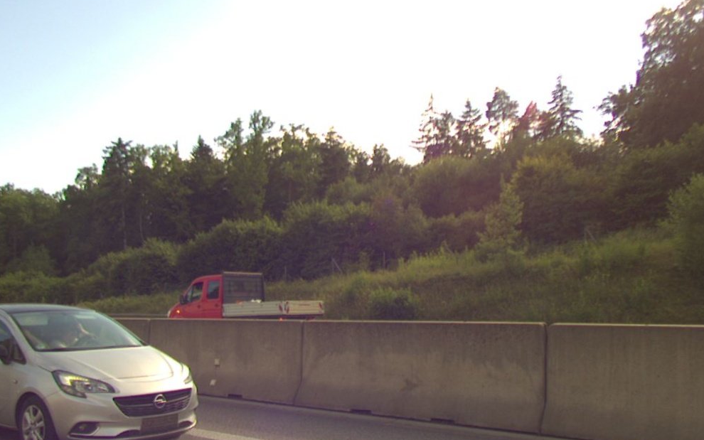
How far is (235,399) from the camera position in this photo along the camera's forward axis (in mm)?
10311

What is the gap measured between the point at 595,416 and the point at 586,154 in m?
59.6

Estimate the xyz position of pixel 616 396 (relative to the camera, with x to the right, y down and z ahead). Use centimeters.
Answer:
(265, 174, 726)

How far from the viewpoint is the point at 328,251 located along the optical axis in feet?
156

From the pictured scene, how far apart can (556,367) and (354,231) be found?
39.8 meters

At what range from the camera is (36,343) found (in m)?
7.89

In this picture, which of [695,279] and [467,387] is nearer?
[467,387]

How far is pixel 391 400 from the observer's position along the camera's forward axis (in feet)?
28.6

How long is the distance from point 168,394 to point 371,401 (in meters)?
2.90

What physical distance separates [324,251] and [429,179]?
2004 centimetres

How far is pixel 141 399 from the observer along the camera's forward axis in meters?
6.61

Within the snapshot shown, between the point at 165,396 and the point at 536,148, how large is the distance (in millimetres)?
60727

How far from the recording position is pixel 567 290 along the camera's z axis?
100 ft

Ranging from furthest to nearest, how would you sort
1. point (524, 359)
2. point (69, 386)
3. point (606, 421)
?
point (524, 359) > point (606, 421) > point (69, 386)

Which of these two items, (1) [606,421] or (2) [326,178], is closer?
(1) [606,421]

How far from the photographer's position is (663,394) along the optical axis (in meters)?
6.98

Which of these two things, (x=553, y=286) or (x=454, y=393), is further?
(x=553, y=286)

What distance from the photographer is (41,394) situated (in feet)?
20.6

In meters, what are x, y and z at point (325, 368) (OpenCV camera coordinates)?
(-0.36, 1.96, 9.48)

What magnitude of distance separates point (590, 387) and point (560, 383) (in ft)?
0.98

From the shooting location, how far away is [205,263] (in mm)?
52675

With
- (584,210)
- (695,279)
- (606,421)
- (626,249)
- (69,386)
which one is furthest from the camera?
(584,210)

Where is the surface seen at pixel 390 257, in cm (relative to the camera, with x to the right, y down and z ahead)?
(250, 250, 4797)
